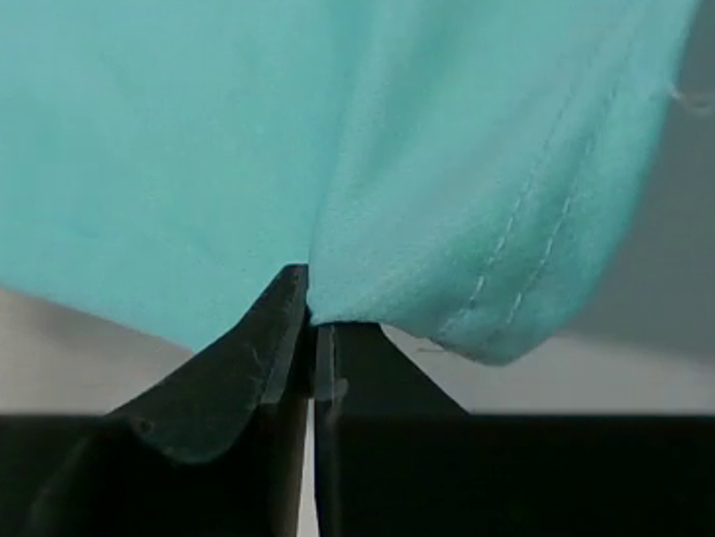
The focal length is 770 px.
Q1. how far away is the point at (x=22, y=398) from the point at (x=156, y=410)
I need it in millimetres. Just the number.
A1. 599

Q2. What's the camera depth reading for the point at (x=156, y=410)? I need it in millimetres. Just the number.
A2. 83

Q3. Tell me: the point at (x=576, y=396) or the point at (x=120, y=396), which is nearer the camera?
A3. point at (x=576, y=396)

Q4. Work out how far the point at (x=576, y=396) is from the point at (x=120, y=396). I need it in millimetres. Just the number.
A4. 329

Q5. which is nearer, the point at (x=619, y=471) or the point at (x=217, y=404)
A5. point at (x=619, y=471)

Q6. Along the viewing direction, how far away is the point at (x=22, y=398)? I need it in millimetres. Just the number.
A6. 621

